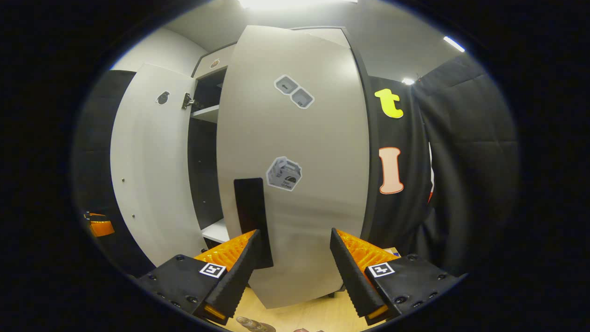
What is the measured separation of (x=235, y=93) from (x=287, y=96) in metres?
0.121

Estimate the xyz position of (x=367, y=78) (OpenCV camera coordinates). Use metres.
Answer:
(0.147, -0.207, 0.228)

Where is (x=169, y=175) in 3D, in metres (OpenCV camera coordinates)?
(-0.370, 0.029, 0.319)

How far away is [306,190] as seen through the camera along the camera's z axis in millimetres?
269

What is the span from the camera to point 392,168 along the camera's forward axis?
29.45 inches

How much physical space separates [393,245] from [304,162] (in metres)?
1.040

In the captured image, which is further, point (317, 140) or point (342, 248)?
point (317, 140)

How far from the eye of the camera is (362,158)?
0.253 metres

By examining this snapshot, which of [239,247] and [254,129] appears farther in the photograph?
[254,129]

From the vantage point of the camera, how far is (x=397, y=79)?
0.773 m

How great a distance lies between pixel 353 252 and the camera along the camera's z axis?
9.0cm

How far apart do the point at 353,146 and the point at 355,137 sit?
20 millimetres

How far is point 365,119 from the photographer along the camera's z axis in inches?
9.72

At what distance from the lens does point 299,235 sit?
277 mm

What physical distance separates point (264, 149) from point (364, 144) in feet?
0.615

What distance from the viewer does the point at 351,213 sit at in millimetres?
262

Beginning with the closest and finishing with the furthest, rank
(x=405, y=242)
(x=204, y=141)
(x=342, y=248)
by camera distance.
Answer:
(x=342, y=248), (x=204, y=141), (x=405, y=242)

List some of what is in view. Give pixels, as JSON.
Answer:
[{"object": "handle", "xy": [250, 217]}]
